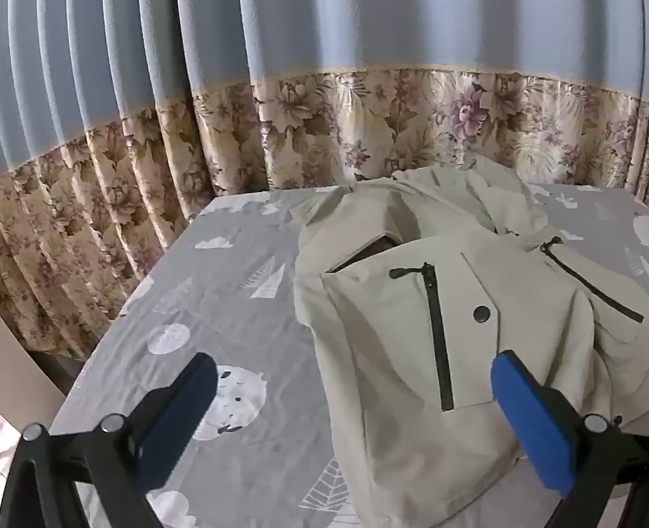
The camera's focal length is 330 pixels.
Depth reading at the spot at (392,3) (millimeters)? Answer in JSON. Answer: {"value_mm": 509}
The bed at (222,311) to the spot at (240,433), how far (millimeters)? Answer in JSON. Answer: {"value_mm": 181}
Need to know if the curtain at (352,62) is further from the camera than the spot at (201,516). Answer in JSON. Answer: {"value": true}
Which object, the spot at (127,163) or the spot at (555,114), has more distance to the camera? Answer in JSON. Answer: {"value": "spot at (127,163)"}
